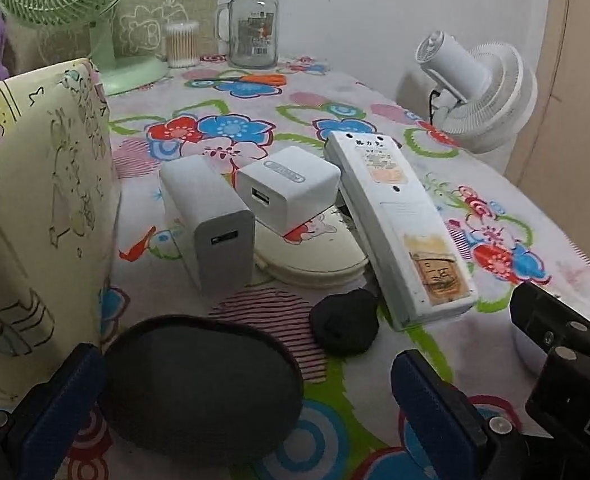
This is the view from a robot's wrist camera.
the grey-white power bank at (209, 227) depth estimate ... 5.2 inches
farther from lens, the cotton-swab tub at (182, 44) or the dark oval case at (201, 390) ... The cotton-swab tub
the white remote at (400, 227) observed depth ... 6.5 inches
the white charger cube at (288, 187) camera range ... 6.8 inches
